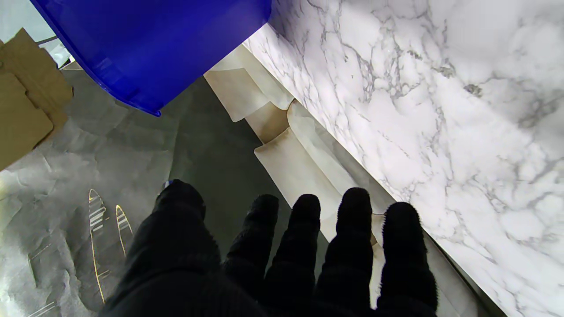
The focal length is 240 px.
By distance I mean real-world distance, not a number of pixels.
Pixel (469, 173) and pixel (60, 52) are 161.6 cm apart.
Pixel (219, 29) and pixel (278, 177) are 48.8 cm apart.
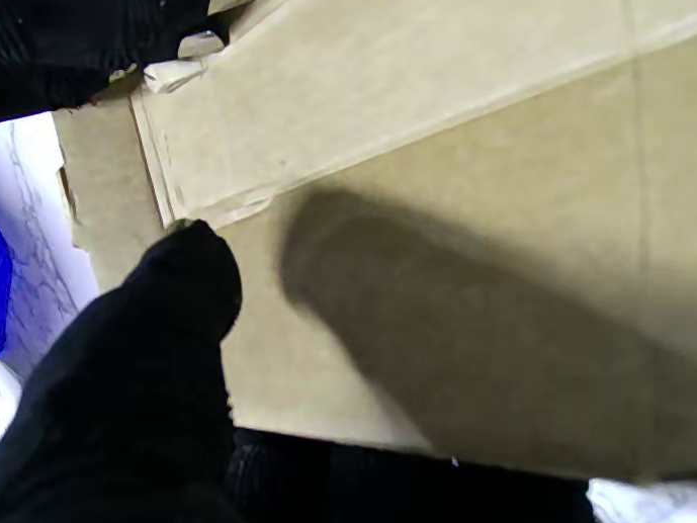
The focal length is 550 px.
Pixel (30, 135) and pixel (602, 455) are 23.8 cm apart.
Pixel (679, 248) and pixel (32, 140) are 23.5 cm apart.
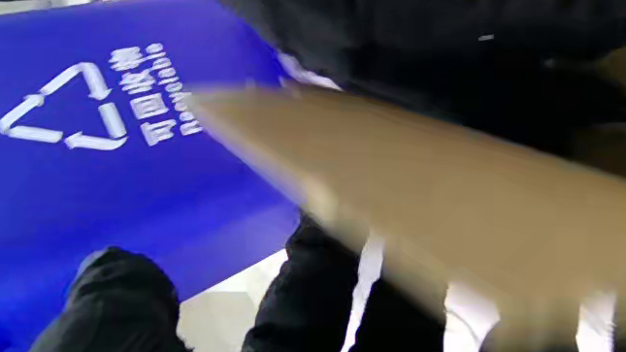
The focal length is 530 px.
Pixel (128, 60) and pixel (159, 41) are 2.8 cm apart.
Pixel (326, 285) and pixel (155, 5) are 33.5 cm apart.
